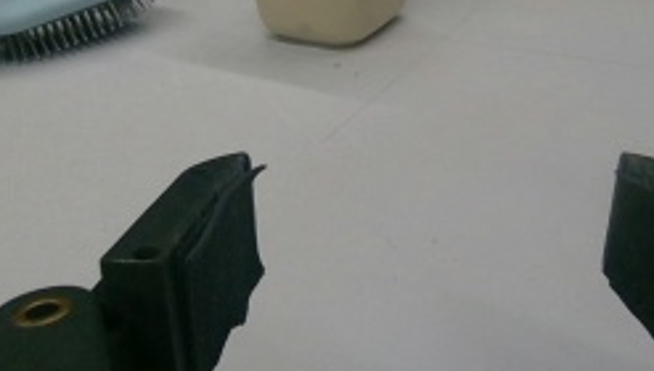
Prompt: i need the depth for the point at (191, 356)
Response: Around 7.8 cm.

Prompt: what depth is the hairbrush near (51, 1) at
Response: Around 37.6 cm.

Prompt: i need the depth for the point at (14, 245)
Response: Around 23.4 cm.

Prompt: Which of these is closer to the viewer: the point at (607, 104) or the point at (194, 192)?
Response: The point at (194, 192).

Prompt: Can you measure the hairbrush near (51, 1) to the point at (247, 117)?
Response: Around 17.4 cm.

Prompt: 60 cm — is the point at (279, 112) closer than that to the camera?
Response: Yes.

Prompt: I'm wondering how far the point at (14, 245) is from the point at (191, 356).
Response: Around 18.7 cm.

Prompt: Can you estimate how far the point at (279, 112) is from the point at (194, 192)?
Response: Around 21.2 cm.

